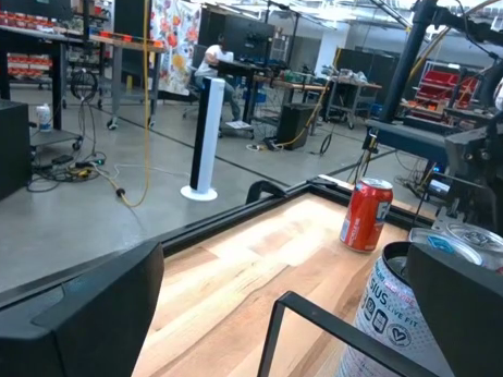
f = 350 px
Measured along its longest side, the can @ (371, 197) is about 13.0cm.
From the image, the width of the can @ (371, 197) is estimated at 6.3cm.
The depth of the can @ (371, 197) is 58.4cm.
